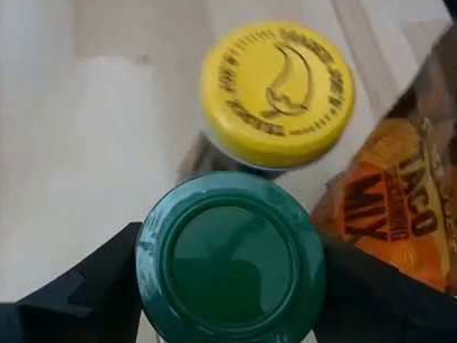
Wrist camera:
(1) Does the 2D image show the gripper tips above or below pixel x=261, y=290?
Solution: In the 2D image, the gripper tips are above pixel x=261, y=290.
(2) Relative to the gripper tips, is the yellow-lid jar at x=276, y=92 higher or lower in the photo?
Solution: The yellow-lid jar at x=276, y=92 is higher in the photo.
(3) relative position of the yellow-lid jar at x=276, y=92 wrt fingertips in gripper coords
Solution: It needs 2.0 centimeters to the right, 4.3 centimeters up and 1.6 centimeters forward.
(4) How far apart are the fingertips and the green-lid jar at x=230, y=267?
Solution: 2.9 centimeters in a straight line.
